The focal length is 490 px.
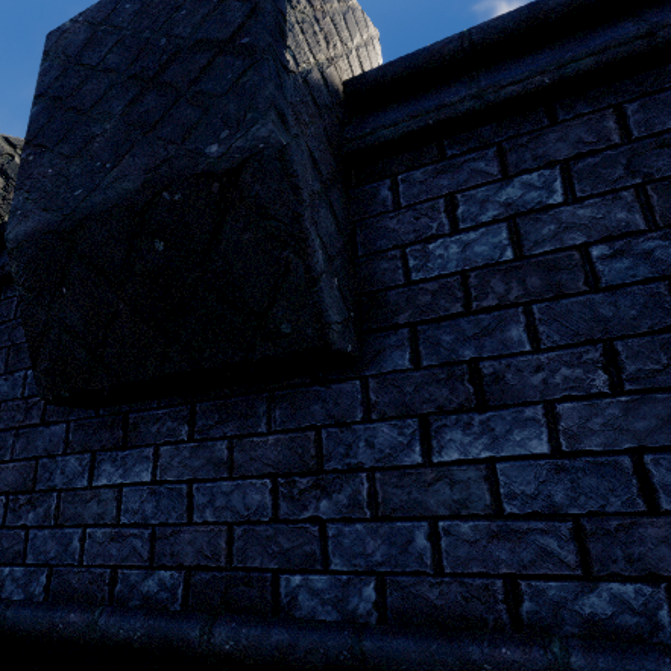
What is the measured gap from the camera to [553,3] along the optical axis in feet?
5.58

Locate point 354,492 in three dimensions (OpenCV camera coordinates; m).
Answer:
(0.06, 0.50, 1.61)

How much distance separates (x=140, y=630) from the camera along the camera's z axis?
1778 millimetres

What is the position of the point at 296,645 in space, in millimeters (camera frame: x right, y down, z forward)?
(-116, 924, 1521)

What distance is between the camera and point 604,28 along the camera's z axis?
1.62 meters

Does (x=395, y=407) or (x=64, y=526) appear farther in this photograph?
(x=64, y=526)

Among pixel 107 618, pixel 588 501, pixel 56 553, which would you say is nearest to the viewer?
pixel 588 501

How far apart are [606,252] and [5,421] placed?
2.78 metres

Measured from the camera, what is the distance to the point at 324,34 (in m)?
1.95

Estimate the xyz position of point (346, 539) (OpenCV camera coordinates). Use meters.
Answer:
(0.04, 0.64, 1.59)

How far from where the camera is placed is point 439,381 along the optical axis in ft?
5.14

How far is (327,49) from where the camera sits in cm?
195

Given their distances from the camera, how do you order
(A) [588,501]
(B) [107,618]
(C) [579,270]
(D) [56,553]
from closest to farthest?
(A) [588,501]
(C) [579,270]
(B) [107,618]
(D) [56,553]

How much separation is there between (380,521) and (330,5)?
7.04 ft

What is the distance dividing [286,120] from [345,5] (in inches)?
52.0

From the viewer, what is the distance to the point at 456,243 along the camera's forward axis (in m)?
1.65

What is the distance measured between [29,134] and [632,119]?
2.39m

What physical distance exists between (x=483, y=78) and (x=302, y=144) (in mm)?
752

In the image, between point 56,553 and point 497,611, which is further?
point 56,553

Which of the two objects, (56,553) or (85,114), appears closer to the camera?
(85,114)

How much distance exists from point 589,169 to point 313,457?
51.3 inches

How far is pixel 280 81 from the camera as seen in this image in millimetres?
1520

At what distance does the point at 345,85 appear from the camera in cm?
205
